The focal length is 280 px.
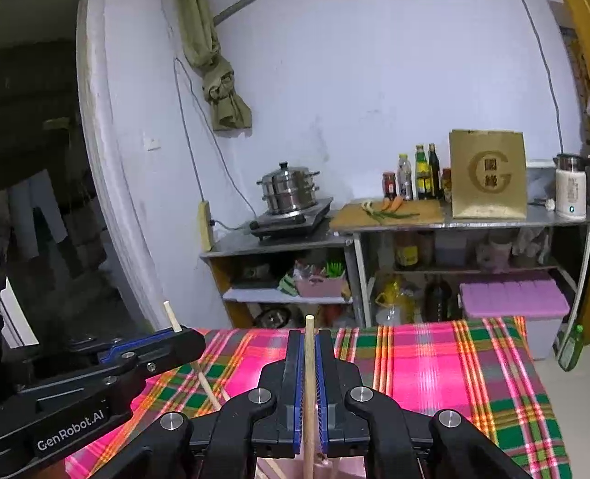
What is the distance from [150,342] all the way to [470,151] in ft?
3.260

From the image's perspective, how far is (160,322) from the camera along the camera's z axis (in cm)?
115.3

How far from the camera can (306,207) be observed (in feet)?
4.111

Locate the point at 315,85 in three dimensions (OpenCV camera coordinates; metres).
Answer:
(0.099, -0.804, 1.321)

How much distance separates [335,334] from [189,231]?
95.5 cm

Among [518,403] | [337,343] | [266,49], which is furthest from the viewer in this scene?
[266,49]

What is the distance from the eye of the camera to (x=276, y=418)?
68 mm

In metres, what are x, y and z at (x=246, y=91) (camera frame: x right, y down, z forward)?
(-0.285, -0.856, 1.463)

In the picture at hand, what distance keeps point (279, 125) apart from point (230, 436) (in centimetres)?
156.6

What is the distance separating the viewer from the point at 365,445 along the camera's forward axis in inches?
2.34

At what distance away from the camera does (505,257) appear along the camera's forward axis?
1079mm

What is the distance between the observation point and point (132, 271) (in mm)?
1100

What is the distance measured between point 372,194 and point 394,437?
1.432m

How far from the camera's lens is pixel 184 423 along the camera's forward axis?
61 mm

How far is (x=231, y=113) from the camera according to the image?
1433mm

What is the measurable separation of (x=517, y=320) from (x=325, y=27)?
150.5 centimetres

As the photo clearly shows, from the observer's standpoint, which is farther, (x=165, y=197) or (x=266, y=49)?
(x=266, y=49)

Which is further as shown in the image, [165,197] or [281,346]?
[165,197]

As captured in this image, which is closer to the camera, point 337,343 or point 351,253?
point 337,343

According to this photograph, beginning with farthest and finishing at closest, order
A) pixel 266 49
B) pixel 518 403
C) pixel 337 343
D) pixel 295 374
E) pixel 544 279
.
pixel 266 49 → pixel 544 279 → pixel 337 343 → pixel 518 403 → pixel 295 374

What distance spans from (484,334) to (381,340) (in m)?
0.192

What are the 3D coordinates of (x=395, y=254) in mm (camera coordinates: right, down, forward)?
(490, 68, 1327)

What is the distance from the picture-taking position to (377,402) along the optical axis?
2.78 inches
